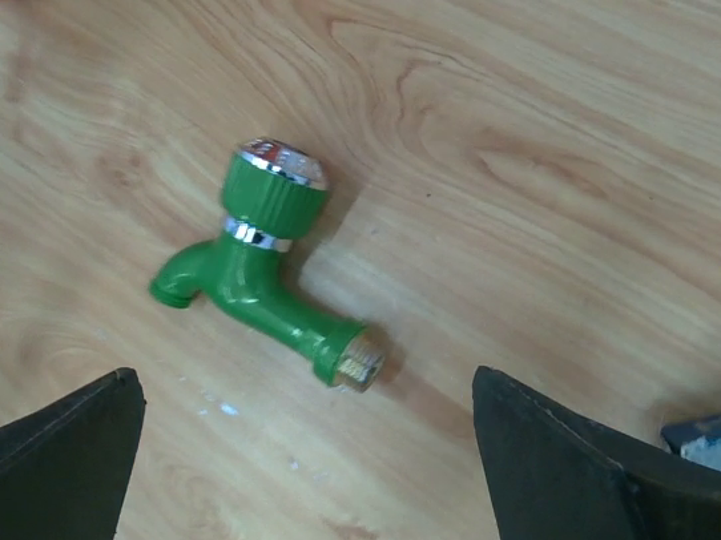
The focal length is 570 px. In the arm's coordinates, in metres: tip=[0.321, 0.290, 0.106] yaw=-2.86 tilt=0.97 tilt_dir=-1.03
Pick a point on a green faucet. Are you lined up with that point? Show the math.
Green faucet: pixel (273, 196)
Going straight down, the gripper lands at: (357, 372)
Offset right in the picture: about -0.026 m
Offset up in the picture: about 0.064 m
Picture right, in the arm's axes = (cos(yaw), sin(yaw)) = (cos(-2.86), sin(-2.86)) = (-0.961, -0.278)
Picture up, in the arm's axes = (-sin(yaw), cos(yaw)) = (0.278, -0.961)
Move = offset right * picture right + offset up * picture up = -0.026 * (-0.961, -0.278) + 0.064 * (0.278, -0.961) = (0.043, -0.054) m
Goal = tip + move = (0.321, 0.290) + (0.043, -0.054) = (0.364, 0.236) m
Distance to move = sqrt(0.043^2 + (-0.054)^2) = 0.069 m
Lined up (within 0.02 m)? 0.069 >= 0.02, so no
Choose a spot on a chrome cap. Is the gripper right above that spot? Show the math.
Chrome cap: pixel (273, 156)
Going straight down, the gripper lands at: (357, 372)
Offset right in the picture: about -0.026 m
Offset up in the picture: about 0.078 m
Picture right, in the arm's axes = (cos(yaw), sin(yaw)) = (cos(-2.86), sin(-2.86)) = (-0.961, -0.278)
Picture up, in the arm's axes = (-sin(yaw), cos(yaw)) = (0.278, -0.961)
Move = offset right * picture right + offset up * picture up = -0.026 * (-0.961, -0.278) + 0.078 * (0.278, -0.961) = (0.047, -0.068) m
Goal = tip + move = (0.321, 0.290) + (0.047, -0.068) = (0.368, 0.222) m
Distance to move = sqrt(0.047^2 + (-0.068)^2) = 0.083 m
Lined up (within 0.02 m)? 0.083 >= 0.02, so no
